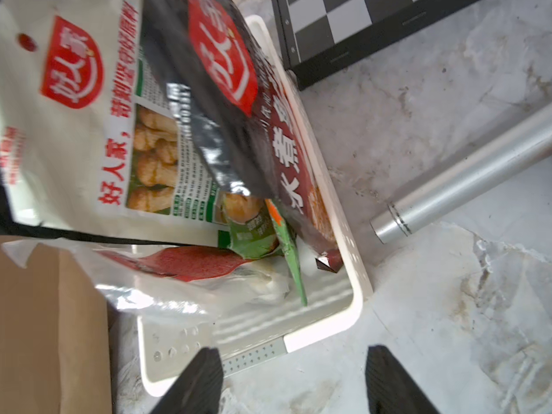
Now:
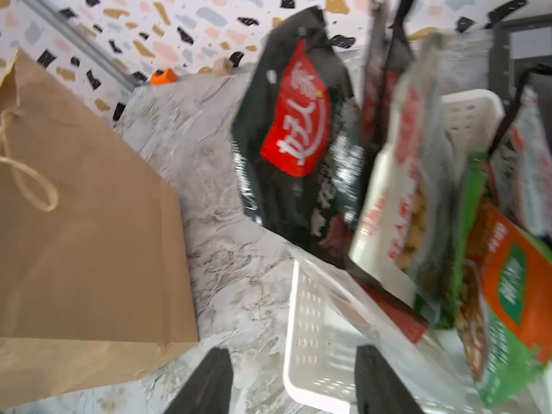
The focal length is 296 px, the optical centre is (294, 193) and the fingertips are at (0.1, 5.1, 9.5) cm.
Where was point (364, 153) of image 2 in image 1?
out of view
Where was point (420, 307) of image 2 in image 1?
[227, 242]
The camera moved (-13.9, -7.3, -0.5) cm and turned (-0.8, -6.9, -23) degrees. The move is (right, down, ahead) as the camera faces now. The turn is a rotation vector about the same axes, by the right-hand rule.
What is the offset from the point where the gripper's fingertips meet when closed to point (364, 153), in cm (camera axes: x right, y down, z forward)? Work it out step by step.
Same point in image 1: out of view, so can't triangulate
Depth by eye ≈ 15.2 cm
Right of the camera ≈ 3.6 cm
Down from the camera ≈ -1.9 cm
From the fingertips = (right, down, depth) − fingertips = (3.6, -1.9, 15.2) − (0.1, 5.1, 9.5) = (3.5, -7.0, 5.7) cm
Between the fingers? no
